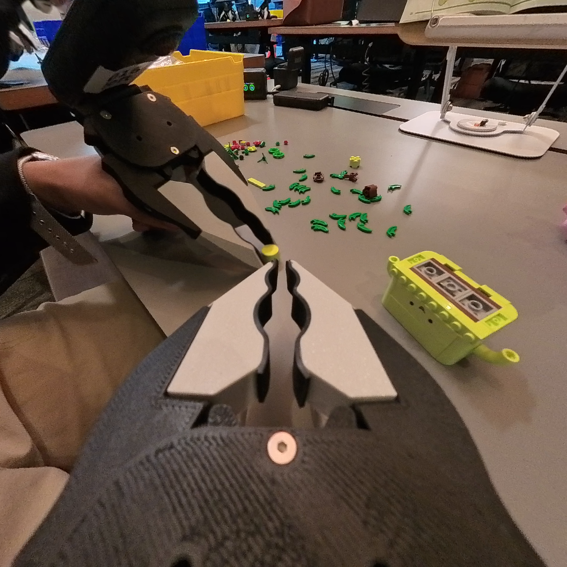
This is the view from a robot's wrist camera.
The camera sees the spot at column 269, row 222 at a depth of 27 centimetres.
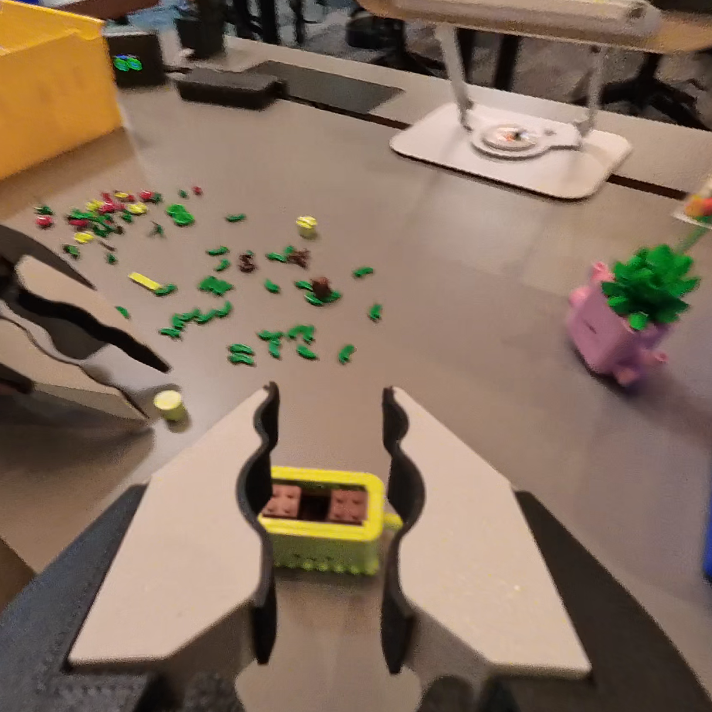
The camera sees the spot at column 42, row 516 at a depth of 25 centimetres.
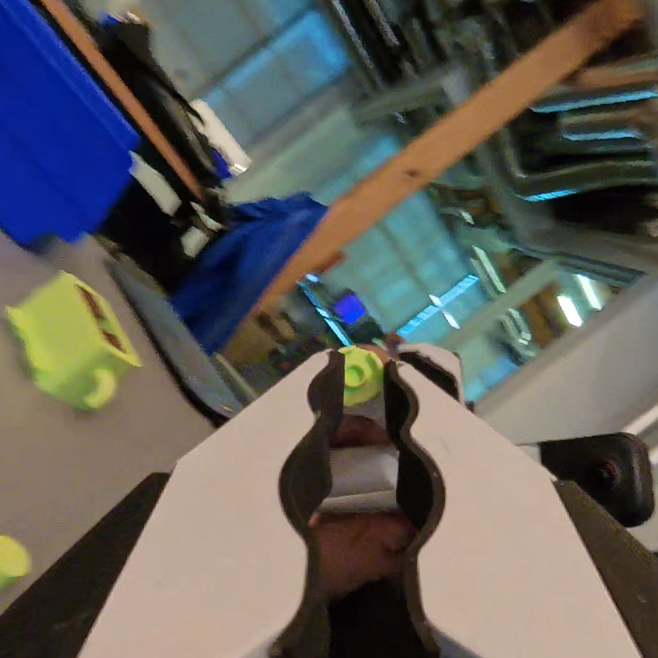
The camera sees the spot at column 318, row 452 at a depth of 10 centimetres.
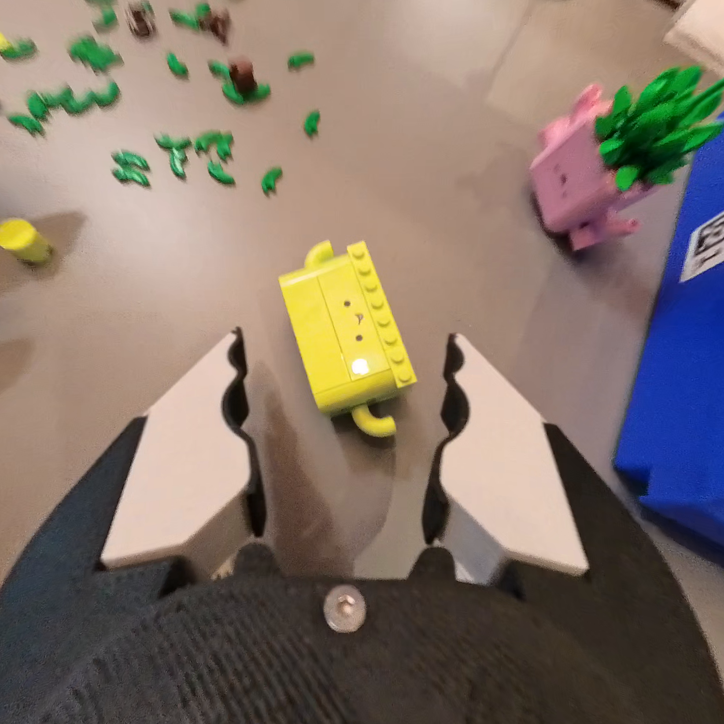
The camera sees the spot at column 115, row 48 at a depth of 21 centimetres.
